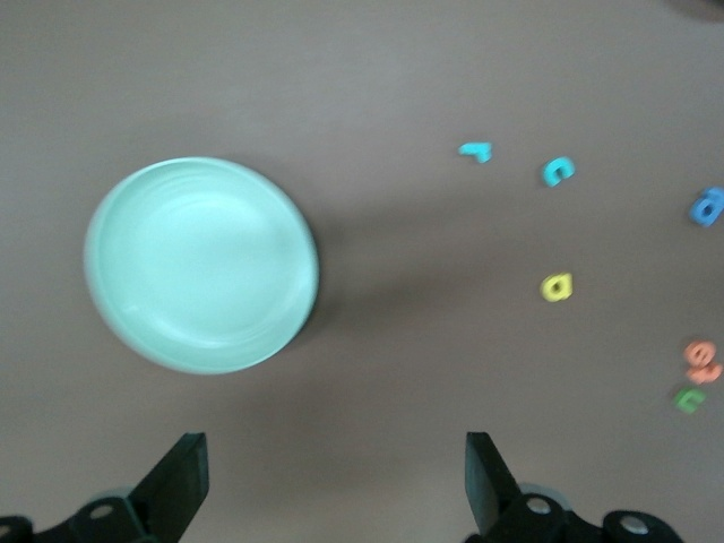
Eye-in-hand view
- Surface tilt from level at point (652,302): 0 degrees
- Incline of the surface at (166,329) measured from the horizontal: 23 degrees
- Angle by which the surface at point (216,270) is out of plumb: 89 degrees
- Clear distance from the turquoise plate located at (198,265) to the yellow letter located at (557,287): 21.9 cm
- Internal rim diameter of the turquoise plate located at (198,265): 18.8 cm
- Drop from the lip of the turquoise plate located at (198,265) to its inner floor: 1.8 cm
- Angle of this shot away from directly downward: 15 degrees
